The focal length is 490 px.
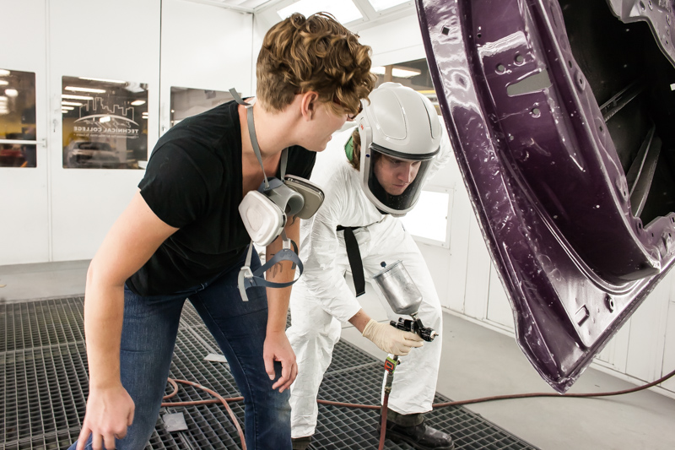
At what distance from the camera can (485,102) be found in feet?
3.05

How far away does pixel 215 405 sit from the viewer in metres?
2.65

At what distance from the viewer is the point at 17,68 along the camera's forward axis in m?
4.98

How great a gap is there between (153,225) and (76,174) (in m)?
4.90

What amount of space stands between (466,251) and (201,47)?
13.3 ft

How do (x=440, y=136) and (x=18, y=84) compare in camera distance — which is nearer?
(x=440, y=136)

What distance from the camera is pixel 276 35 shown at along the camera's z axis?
4.15ft

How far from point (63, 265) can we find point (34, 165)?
111cm

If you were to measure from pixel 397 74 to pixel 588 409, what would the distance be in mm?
3238

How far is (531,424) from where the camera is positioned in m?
2.60

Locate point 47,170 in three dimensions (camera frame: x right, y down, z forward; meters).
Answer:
(-3.10, -0.59, 5.25)

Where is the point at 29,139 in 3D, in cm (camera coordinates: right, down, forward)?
(-322, -89, 513)

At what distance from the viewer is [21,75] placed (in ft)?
16.4

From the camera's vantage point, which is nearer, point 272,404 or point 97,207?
point 272,404

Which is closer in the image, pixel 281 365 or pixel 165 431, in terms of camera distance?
pixel 281 365

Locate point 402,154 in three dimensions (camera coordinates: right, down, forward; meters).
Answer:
(0.27, -0.29, 2.03)

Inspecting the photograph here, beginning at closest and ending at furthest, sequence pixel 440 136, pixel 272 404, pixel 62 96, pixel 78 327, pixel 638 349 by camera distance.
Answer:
pixel 272 404, pixel 440 136, pixel 638 349, pixel 78 327, pixel 62 96

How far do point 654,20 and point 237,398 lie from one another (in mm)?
2457

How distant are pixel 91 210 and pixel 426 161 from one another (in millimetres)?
4606

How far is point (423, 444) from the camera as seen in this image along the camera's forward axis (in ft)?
7.61

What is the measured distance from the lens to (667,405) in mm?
2859

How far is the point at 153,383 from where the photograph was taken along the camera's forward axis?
1.47m

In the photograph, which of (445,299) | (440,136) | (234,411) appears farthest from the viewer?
(445,299)
